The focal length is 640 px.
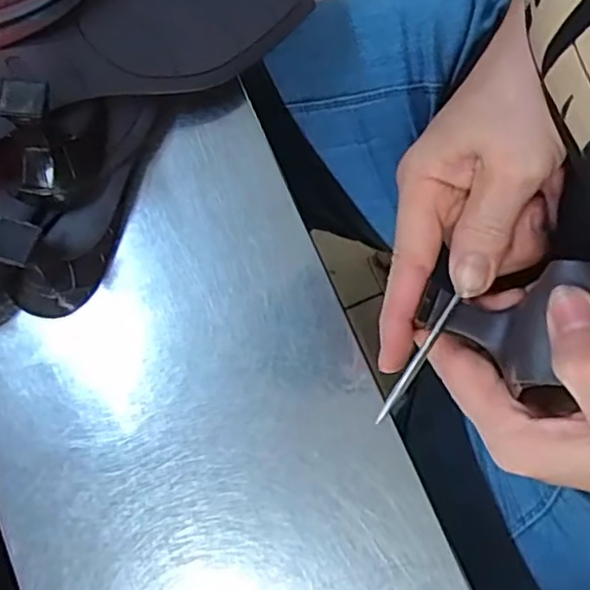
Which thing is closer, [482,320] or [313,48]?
[482,320]

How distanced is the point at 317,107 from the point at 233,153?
3.44 inches

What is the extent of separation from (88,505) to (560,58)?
0.951 ft

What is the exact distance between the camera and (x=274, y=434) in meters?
0.33

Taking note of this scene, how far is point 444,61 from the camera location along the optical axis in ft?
1.28

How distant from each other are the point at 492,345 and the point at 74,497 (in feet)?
0.71

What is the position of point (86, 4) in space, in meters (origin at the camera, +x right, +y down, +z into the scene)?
(-0.107, -0.149, 0.318)

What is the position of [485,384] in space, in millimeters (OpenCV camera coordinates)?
(79, 37, 267)

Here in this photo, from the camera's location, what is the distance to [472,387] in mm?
269

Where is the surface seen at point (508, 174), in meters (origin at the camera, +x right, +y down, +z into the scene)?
(0.084, -0.047, 0.245)

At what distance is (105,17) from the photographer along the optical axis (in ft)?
1.05

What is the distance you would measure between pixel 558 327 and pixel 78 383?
0.23 m

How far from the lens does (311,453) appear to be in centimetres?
32.5

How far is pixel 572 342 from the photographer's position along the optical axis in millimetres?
215

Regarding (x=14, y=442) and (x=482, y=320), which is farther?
(x=14, y=442)

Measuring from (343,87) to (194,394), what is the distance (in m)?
0.21

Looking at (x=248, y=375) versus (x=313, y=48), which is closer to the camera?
(x=248, y=375)

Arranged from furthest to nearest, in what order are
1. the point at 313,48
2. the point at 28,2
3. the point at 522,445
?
1. the point at 313,48
2. the point at 28,2
3. the point at 522,445

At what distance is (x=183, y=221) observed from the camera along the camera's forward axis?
341mm

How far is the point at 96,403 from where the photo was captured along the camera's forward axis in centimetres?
33.5

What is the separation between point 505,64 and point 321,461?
20.4 cm

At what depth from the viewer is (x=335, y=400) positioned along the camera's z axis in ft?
1.07

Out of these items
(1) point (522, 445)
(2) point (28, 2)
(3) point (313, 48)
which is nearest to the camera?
(1) point (522, 445)
